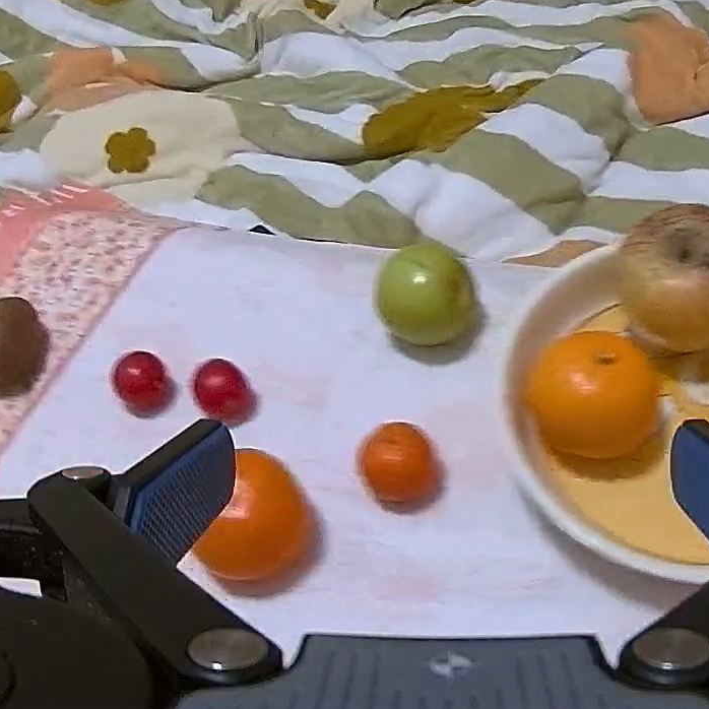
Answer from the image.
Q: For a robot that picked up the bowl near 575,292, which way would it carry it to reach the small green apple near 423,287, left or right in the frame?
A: left
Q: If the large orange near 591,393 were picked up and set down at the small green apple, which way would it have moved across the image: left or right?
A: left
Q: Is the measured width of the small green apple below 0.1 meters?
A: Yes
